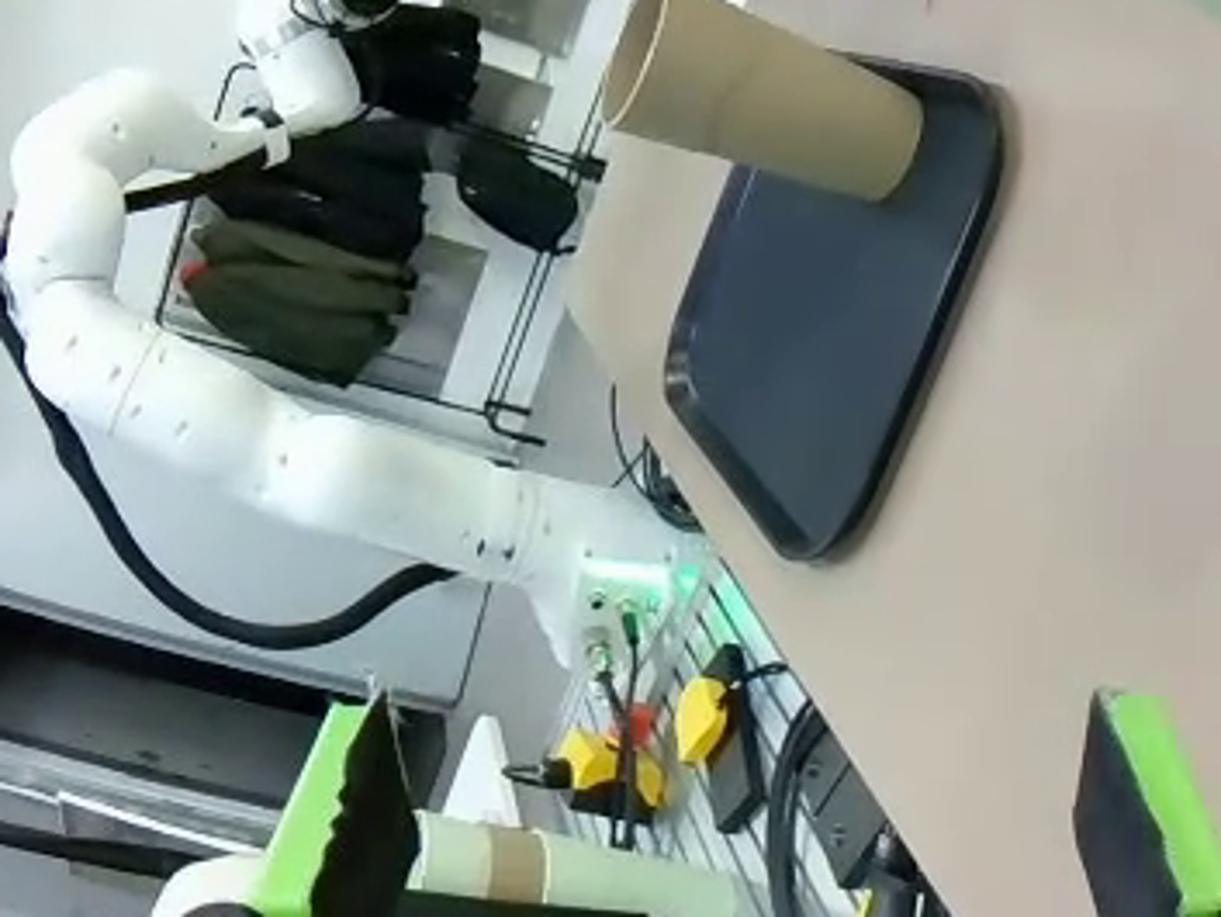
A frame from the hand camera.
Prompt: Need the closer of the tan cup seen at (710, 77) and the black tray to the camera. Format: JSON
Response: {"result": "tan cup"}

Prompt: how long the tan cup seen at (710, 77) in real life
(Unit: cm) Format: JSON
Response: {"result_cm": 17.0}

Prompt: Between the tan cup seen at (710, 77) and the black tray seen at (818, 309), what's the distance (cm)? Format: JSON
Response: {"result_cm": 17.0}

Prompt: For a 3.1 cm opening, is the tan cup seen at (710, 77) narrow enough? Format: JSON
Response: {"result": false}

